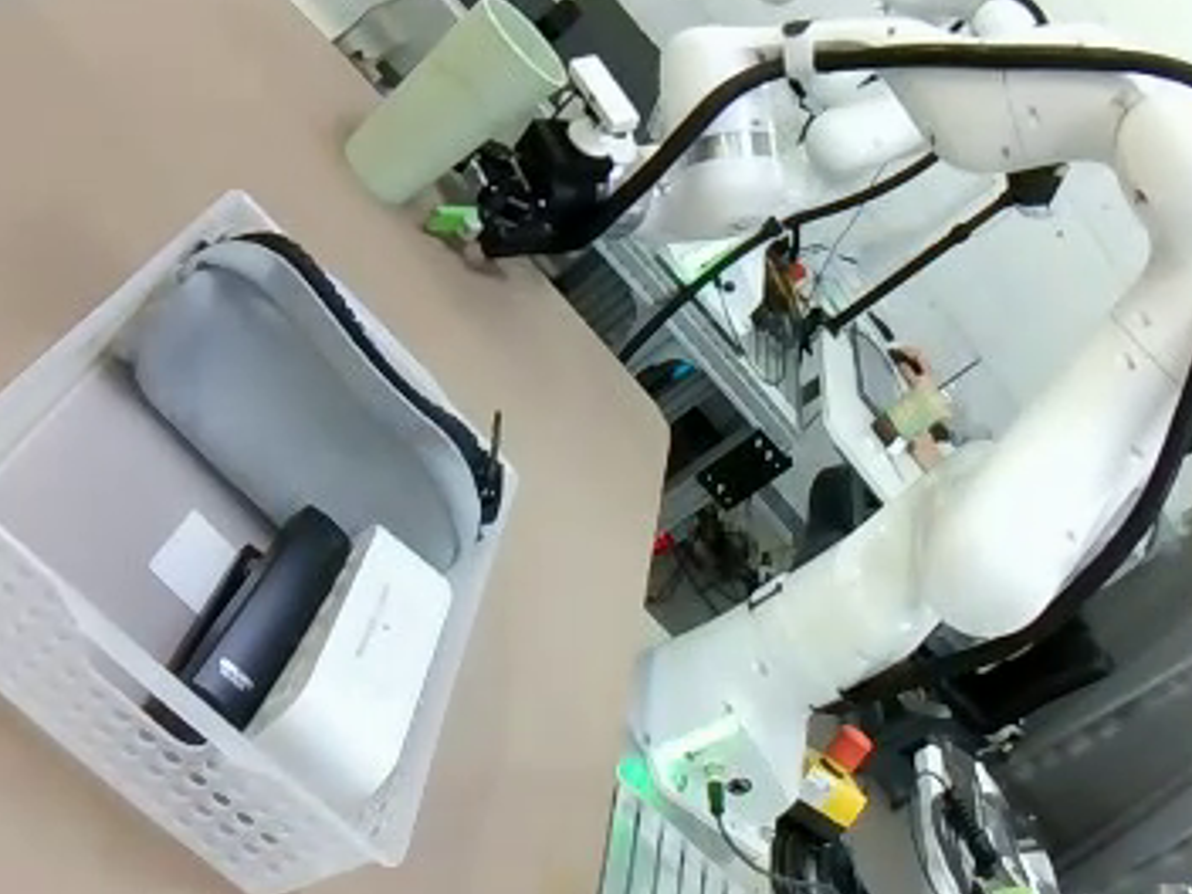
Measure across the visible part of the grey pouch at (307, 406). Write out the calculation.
True size ≈ 18.1 cm
Edges: (180, 279), (457, 557)
Apparent size = √((457 - 180)² + (557 - 279)²) = 392 px
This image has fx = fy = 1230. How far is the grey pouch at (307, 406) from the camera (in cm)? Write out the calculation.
Distance = focal length × true size / apparent size = 1230 × 18.1 / 392 = 56.8 cm
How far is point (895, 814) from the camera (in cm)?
122.9
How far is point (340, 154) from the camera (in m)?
0.876
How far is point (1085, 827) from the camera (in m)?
2.663
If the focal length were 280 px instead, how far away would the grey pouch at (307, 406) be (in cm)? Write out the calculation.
Distance = focal length × true size / apparent size = 280 × 18.1 / 392 = 12.9 cm
